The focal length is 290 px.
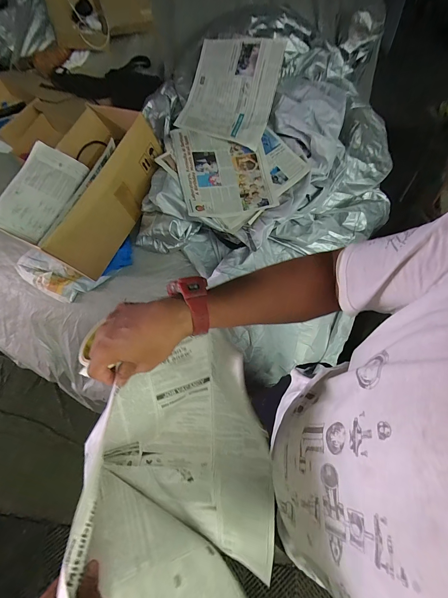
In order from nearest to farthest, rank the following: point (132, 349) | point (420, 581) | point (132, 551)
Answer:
point (420, 581)
point (132, 349)
point (132, 551)

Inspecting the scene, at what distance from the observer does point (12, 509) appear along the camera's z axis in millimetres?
1212

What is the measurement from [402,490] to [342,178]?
0.91 metres

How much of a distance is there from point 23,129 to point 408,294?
138.4 cm

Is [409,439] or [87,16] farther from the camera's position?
[87,16]

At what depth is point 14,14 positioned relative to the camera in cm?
124.1

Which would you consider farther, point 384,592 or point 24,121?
point 24,121

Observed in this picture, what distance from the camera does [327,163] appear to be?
87.3 centimetres

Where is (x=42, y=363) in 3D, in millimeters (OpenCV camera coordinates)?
(-651, 230, 1030)

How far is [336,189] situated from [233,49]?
523 mm

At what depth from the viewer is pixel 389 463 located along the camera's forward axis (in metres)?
0.24

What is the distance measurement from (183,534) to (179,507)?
4.7 cm

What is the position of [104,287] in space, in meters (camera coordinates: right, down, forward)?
(-0.391, -0.036, 0.942)

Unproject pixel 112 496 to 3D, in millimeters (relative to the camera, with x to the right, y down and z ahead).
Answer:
(-194, 342, 497)

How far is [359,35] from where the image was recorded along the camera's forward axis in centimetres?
126.5

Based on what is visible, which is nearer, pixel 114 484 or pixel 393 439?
pixel 393 439

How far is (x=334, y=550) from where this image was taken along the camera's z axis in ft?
0.92

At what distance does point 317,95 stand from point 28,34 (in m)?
1.36

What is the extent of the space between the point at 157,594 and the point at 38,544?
1.05 metres

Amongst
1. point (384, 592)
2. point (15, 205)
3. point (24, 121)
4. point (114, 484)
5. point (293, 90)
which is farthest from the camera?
point (24, 121)

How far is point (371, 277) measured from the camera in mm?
310

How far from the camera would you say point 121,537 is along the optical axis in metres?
0.47

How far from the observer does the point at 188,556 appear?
1.766 ft
